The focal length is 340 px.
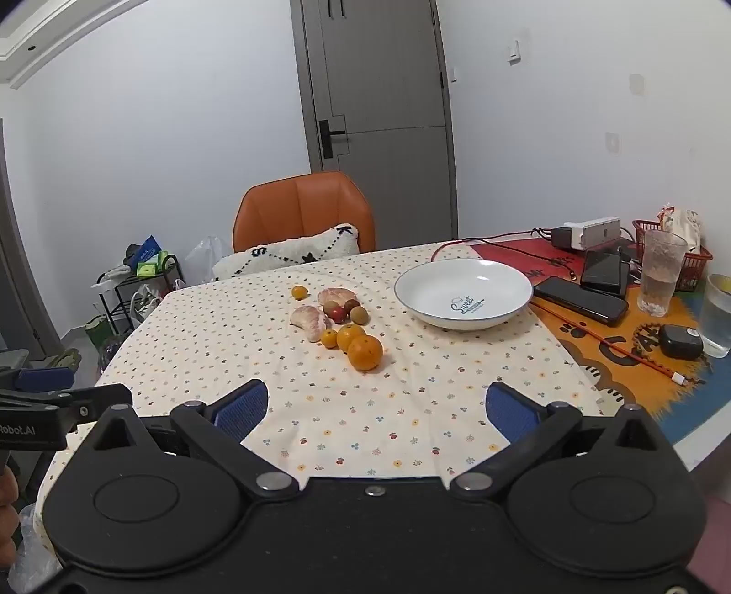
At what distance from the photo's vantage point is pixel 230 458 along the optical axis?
0.061 metres

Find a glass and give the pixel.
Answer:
(660, 271)

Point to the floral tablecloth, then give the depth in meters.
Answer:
(410, 412), 0.333 meters

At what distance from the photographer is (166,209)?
73.30 inches

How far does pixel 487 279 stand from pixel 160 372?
0.543 metres

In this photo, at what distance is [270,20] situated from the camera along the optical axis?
1.451 metres

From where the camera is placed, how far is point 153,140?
1651 millimetres

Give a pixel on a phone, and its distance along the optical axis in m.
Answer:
(580, 298), 0.472 m

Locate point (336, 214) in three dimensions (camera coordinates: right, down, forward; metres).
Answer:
(-0.136, -0.297, 1.141)

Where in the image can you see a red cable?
(646,363)

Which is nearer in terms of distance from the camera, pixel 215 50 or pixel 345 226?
pixel 345 226

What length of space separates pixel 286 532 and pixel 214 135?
220.8 centimetres

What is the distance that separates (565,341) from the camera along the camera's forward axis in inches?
15.82

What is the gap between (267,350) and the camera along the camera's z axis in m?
0.464

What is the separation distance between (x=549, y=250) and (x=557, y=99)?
25.31 inches

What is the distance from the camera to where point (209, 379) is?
41.6 cm

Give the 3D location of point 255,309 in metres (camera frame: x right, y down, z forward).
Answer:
(-0.217, 0.015, 0.587)

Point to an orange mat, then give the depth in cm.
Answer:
(629,346), 36.6 cm

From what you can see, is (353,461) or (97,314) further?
(97,314)

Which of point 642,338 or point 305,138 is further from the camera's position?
point 305,138

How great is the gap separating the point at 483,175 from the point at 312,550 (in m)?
1.842

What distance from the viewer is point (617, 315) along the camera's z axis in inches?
16.12
